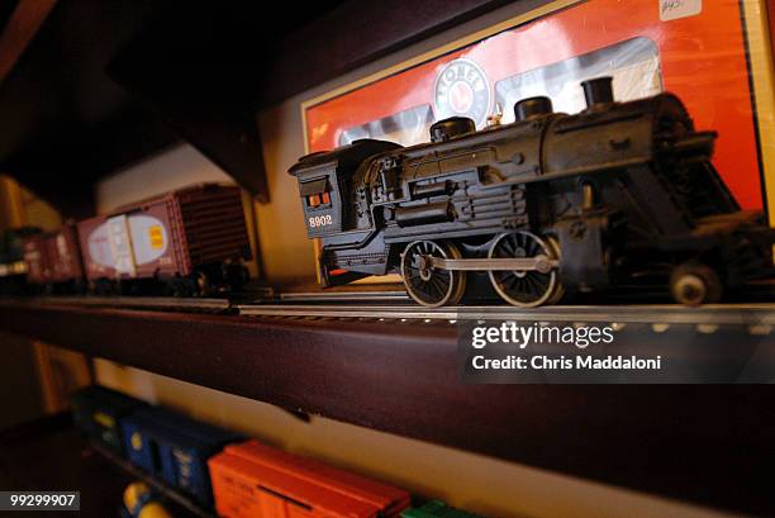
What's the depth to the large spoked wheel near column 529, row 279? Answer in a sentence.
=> Its depth is about 27.6 cm.
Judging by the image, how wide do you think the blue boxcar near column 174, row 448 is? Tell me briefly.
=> Probably around 6.4 cm.
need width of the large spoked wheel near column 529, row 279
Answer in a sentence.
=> That'd be about 3.4 cm.
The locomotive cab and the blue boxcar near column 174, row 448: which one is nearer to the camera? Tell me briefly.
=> The locomotive cab, by the look of it.
